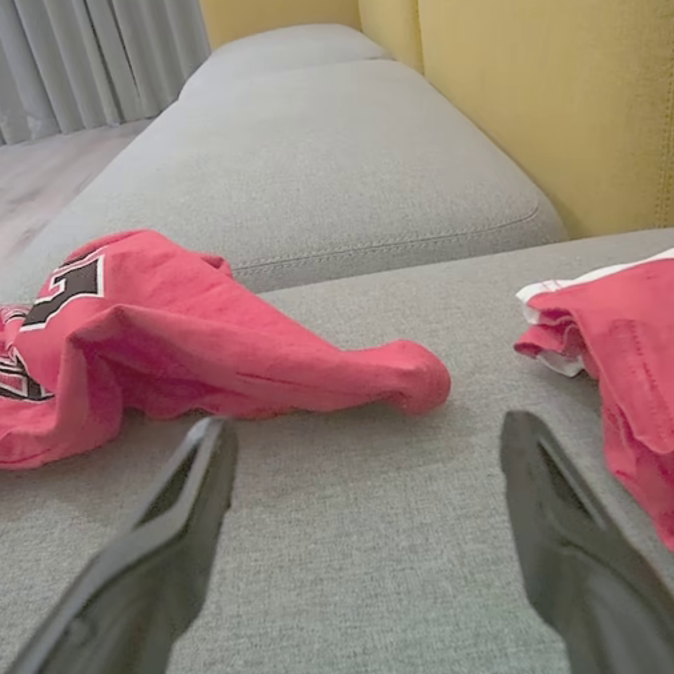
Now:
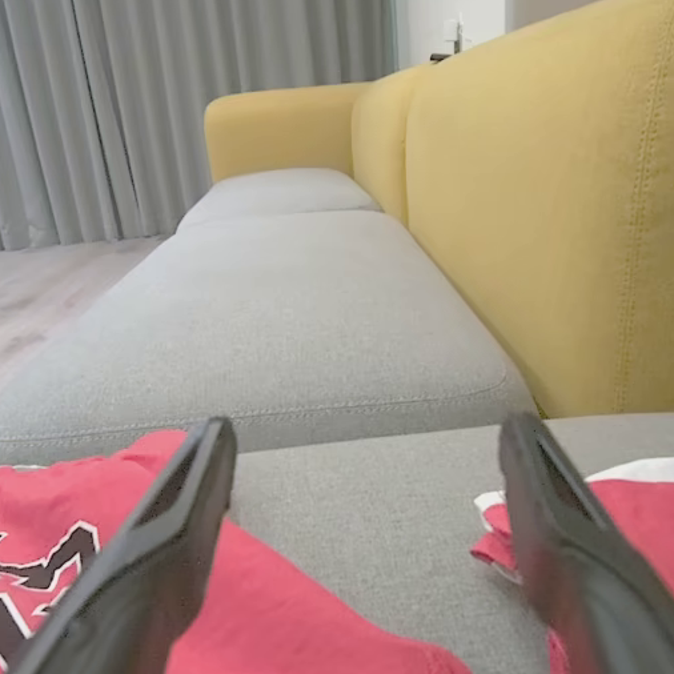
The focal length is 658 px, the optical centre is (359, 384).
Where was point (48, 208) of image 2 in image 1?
[45, 96]
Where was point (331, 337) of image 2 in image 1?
[349, 179]
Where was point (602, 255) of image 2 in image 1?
[643, 57]
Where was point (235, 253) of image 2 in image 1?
[241, 110]
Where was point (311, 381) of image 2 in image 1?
[331, 224]
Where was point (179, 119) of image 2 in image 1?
out of view
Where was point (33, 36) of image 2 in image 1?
out of view
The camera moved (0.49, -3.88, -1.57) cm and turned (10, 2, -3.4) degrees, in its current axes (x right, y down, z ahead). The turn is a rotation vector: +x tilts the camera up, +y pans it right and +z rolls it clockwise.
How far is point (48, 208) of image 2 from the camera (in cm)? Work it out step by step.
Same point in image 1: (45, 96)
Lens distortion: small
Without the rotation = (45, 96) rotated by (-10, -2, 3.4) degrees = (50, 203)
Shift in y = 203 - 208 = -5 px, too small to triangulate
Depth ~ 347.3 cm
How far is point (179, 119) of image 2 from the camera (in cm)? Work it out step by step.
Same point in image 1: out of view, so can't triangulate
Depth ~ 338.6 cm
